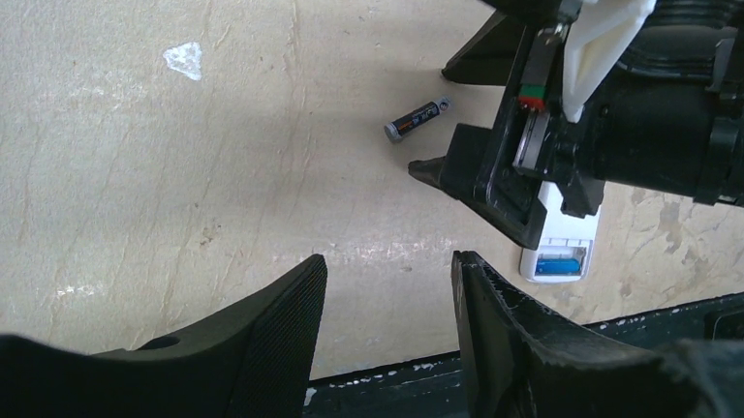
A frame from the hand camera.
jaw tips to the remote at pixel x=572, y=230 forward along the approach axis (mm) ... 90
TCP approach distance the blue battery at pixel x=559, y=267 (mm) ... 74
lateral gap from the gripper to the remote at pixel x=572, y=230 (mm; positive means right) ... +116
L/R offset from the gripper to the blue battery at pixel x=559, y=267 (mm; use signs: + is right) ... +110
